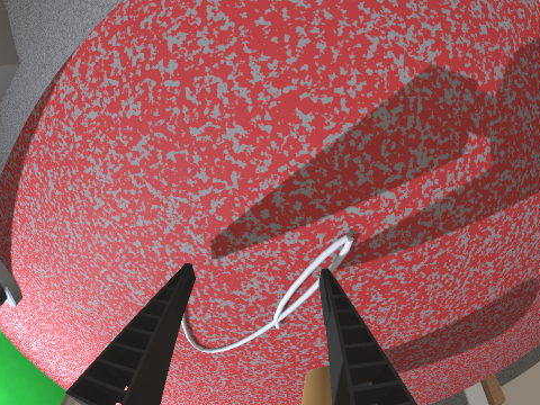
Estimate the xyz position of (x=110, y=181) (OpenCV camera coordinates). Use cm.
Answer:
(-8.6, -1.1, 11.6)

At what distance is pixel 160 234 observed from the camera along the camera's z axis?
0.417 ft

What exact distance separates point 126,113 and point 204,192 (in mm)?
55

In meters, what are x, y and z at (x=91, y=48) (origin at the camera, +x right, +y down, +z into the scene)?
(-0.089, -0.077, 0.085)

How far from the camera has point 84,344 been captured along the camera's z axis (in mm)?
225

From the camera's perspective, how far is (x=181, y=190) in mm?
114

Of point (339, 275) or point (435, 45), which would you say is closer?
point (435, 45)

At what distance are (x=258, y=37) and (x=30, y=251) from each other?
0.261 metres

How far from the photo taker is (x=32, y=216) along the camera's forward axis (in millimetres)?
137

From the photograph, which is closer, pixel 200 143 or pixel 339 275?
pixel 200 143

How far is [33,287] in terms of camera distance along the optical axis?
0.188m

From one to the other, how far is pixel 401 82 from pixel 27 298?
446 mm

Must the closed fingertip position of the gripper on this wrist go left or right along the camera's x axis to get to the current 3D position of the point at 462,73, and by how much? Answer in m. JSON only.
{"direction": "right", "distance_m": 0.094}

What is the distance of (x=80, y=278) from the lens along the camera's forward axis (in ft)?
0.518

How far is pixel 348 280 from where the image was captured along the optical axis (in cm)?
13.0

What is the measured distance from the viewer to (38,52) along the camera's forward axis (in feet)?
2.069

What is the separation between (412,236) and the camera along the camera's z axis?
4.51 inches

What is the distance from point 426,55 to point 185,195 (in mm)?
127

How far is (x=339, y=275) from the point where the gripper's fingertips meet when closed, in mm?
45

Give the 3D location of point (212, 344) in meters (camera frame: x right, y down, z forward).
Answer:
(-0.045, 0.112, 0.171)

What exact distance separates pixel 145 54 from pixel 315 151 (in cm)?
8.7

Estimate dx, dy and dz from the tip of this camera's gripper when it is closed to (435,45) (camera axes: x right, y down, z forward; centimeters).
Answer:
(7.8, -10.3, -4.8)

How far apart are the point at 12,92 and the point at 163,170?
1540 millimetres
